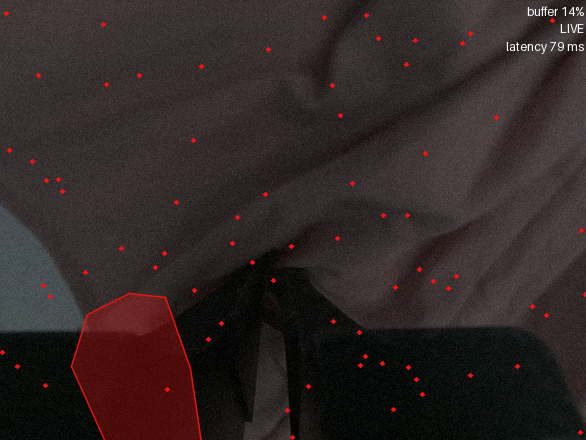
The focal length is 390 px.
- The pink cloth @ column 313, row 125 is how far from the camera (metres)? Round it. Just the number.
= 0.12
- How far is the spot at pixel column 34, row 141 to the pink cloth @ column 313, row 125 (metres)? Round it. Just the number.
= 0.08
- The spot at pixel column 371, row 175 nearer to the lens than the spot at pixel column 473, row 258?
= Yes
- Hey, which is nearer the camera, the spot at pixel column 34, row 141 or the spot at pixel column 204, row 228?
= spot at pixel column 34, row 141
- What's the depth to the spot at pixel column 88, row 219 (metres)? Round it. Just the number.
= 0.12
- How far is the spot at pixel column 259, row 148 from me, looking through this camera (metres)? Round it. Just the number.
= 0.12
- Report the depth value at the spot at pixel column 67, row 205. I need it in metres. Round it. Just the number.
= 0.11
